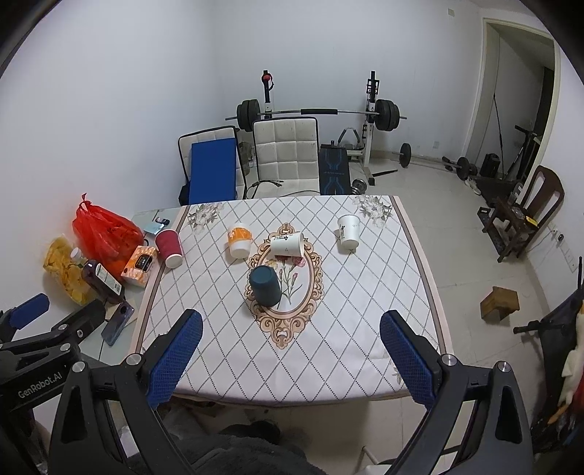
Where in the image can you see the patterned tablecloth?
(347, 329)

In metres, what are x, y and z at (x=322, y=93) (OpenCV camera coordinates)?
(0.330, -1.569, 1.884)

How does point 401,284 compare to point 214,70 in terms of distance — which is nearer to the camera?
point 401,284

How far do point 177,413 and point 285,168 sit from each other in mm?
1583

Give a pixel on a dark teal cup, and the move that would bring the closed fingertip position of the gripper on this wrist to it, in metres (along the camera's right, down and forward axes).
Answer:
[265,286], offset (-0.056, 0.050, 0.380)

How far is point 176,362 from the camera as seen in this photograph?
8.5 centimetres

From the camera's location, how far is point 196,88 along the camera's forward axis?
131.9cm

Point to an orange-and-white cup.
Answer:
[239,240]

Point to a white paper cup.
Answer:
(349, 232)

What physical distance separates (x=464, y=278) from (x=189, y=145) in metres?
2.172

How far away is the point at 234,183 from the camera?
1.264m

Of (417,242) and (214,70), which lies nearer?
(417,242)

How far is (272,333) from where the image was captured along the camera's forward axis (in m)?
0.528

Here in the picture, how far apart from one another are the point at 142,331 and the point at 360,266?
680 millimetres

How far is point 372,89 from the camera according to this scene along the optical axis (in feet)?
5.242

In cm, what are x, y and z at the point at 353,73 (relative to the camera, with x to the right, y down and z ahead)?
(63.5, -172.9, 168.3)

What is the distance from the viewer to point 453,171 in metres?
2.287

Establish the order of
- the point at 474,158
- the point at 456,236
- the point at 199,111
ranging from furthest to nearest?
the point at 474,158 → the point at 456,236 → the point at 199,111

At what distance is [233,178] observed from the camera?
1.257 meters

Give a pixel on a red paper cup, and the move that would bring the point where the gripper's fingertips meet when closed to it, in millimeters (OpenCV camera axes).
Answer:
(169, 249), offset (-385, -34, 517)

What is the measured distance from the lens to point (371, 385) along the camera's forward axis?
422mm

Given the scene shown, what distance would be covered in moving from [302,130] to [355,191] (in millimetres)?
835
